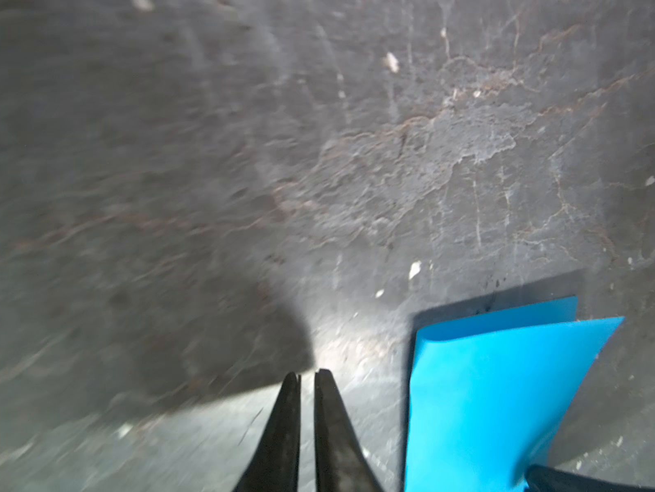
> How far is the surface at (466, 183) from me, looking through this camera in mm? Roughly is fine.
109 millimeters
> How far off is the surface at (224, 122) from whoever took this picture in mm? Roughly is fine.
76 millimeters
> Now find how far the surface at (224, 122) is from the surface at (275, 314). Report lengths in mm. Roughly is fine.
59 millimeters
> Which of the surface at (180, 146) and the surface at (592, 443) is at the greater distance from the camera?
the surface at (592, 443)
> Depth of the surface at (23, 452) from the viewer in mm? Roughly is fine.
77 millimeters
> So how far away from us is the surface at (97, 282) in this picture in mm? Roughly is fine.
74 millimeters
